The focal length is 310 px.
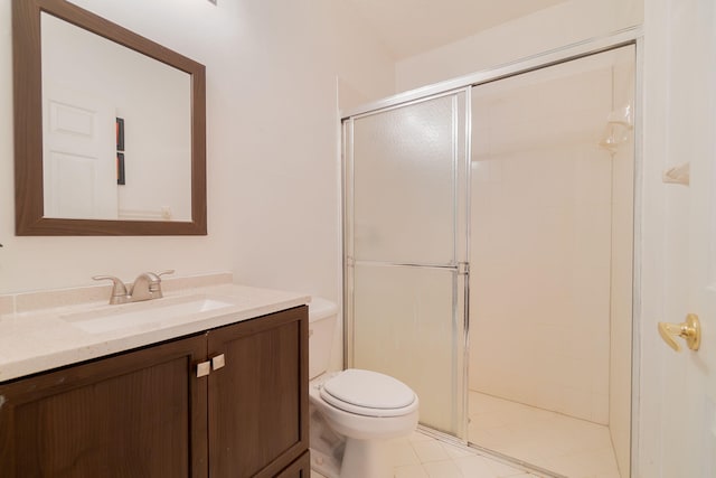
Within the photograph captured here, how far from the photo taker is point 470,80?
1.61 meters

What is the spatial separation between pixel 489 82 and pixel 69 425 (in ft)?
6.36

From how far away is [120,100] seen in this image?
1.09 metres

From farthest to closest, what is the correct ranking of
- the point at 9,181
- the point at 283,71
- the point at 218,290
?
1. the point at 283,71
2. the point at 218,290
3. the point at 9,181

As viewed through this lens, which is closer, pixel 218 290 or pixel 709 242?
pixel 709 242

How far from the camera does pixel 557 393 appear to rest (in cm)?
206

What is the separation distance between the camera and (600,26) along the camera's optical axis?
6.32 feet

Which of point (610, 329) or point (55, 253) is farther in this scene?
point (610, 329)

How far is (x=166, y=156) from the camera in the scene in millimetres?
1192

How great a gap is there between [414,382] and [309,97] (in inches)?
71.8

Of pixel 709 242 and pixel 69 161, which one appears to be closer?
pixel 709 242

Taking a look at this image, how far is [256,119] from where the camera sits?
1.51m

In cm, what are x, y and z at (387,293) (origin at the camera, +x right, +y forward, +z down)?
(19, 197, 35)

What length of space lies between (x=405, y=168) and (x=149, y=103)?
1.28m

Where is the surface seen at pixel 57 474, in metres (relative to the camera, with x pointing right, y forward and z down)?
(-0.54, 0.55, 0.42)

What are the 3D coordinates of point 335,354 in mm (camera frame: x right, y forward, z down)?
(-155, 2090, 778)

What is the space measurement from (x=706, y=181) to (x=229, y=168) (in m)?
1.49

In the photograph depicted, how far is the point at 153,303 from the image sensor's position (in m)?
1.04

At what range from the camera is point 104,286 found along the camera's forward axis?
103cm

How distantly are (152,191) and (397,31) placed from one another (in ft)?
6.88

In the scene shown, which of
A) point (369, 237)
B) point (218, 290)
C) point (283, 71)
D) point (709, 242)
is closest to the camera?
point (709, 242)

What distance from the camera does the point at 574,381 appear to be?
6.61 ft

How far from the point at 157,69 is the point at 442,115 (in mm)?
1348
